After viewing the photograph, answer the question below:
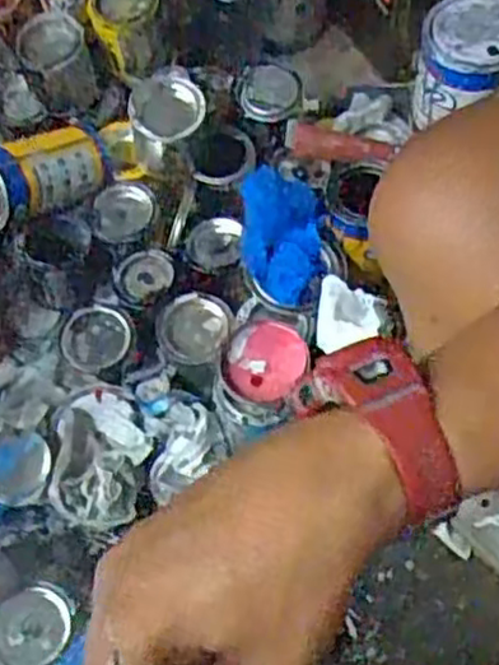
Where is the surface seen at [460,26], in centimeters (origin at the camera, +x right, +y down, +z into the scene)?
(20.9, -30.3, 85.0)

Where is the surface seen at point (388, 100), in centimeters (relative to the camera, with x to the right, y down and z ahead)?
(15.6, -25.9, 95.7)

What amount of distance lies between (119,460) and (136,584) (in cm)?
47.3

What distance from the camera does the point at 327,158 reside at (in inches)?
33.70

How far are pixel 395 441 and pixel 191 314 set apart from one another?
526 millimetres

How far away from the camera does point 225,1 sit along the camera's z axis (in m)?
0.91

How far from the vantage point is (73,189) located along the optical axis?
834mm

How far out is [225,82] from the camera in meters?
0.92

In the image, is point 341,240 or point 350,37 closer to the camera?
point 341,240

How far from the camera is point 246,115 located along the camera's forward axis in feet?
2.84

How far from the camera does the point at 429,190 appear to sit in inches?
16.32

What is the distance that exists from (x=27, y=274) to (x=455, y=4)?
0.51 metres

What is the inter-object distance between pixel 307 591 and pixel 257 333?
0.47 metres

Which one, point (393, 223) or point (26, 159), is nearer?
point (393, 223)

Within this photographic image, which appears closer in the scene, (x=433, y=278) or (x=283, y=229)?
(x=433, y=278)

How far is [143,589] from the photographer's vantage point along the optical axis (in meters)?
0.30

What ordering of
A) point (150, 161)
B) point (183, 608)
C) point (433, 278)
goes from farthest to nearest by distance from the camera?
1. point (150, 161)
2. point (433, 278)
3. point (183, 608)

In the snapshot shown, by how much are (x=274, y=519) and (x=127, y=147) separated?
0.69 meters

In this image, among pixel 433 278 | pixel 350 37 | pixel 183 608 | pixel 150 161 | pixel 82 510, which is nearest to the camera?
pixel 183 608

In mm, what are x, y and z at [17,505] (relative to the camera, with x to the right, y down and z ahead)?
(-211, 157, 768)

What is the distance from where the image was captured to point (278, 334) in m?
0.76

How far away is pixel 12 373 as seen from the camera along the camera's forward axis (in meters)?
0.85

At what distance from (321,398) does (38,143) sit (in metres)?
0.58
